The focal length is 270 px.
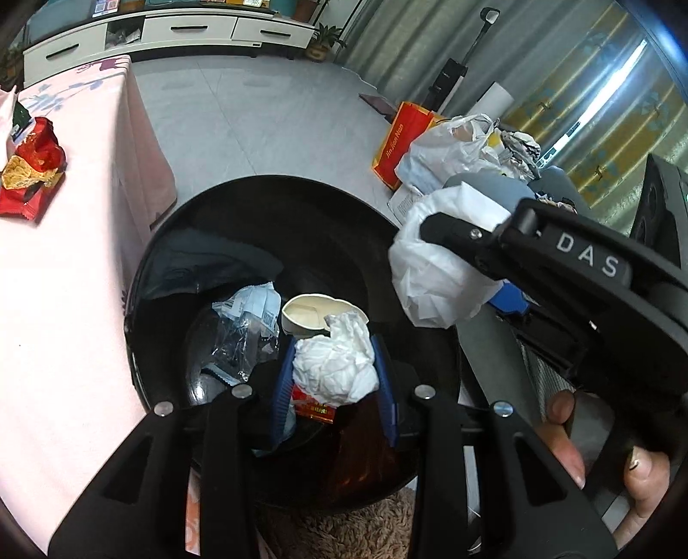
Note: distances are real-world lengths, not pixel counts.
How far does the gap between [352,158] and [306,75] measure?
0.981 metres

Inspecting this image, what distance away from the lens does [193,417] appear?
6.7 cm

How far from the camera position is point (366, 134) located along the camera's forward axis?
48.02 inches

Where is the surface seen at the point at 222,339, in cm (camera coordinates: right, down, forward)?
(-11.0, 6.1, 23.5)

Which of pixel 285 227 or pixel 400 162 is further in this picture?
pixel 400 162

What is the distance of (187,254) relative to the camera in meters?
0.157

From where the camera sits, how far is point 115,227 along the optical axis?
12.3 cm

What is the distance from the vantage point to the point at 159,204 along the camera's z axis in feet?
1.652

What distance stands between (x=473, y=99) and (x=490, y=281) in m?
1.820

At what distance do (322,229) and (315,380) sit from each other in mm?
147

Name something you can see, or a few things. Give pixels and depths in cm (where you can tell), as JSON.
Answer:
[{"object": "black trash bin", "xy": [267, 189], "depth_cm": 18.1}, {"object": "clear wrapper", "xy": [245, 327]}, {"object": "red packet", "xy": [314, 409], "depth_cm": 24.3}, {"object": "red bag", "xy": [400, 142], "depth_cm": 89.0}, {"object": "paper cup", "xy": [314, 316], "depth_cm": 22.6}, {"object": "crumpled white tissue", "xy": [333, 366], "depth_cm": 10.2}]

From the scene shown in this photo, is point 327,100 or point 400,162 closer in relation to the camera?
point 400,162

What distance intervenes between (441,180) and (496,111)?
91.4 cm

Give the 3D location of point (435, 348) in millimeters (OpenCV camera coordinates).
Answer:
(79, 57, 193)

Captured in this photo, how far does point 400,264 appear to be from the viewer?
127mm

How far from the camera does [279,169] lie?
0.815 m

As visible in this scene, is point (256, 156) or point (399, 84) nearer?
point (256, 156)

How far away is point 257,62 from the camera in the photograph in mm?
1256
